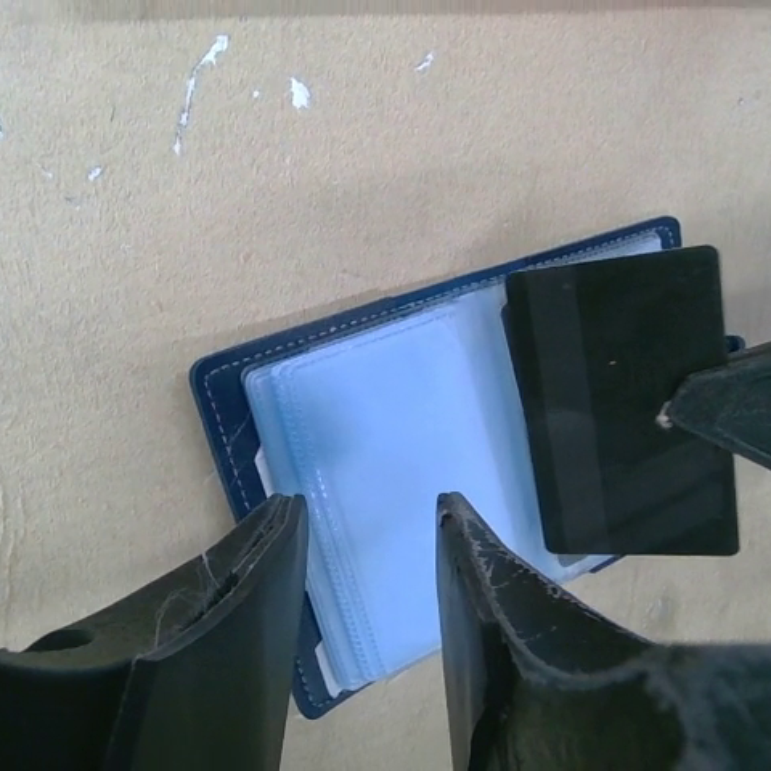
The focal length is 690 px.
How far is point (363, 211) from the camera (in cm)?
18.4
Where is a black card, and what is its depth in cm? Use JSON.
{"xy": [614, 328], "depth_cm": 17.7}
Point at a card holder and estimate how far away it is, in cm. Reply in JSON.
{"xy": [302, 389], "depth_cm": 17.3}
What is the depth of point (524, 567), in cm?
10.0
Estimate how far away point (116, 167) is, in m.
0.159
